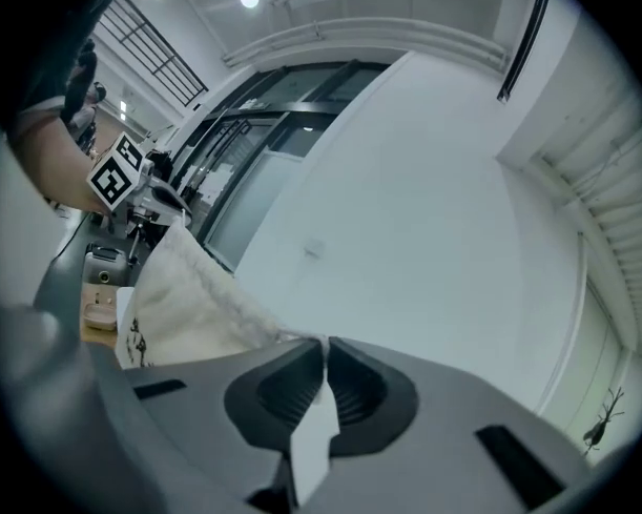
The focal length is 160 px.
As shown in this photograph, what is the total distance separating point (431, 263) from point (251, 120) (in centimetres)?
281.6

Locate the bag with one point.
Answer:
(184, 303)

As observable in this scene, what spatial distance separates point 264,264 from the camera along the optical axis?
0.880 meters

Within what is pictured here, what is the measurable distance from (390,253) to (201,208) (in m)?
2.132

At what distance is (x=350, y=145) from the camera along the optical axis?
0.901 meters

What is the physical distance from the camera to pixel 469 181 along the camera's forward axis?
0.665 meters

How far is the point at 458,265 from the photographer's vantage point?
24.28 inches

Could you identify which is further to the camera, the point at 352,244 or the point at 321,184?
the point at 321,184

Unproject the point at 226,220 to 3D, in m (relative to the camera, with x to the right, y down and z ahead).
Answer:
(-1.008, -0.392, 1.540)

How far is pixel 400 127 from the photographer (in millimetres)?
842

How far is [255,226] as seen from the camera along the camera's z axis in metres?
1.393

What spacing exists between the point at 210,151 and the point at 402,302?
2.941m

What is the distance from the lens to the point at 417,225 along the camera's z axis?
0.705m

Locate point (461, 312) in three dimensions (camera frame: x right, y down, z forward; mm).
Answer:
(666, 265, 571)

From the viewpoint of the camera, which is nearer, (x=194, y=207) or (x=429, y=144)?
(x=429, y=144)

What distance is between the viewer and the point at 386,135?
85.5 centimetres

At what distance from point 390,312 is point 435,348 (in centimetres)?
28.9
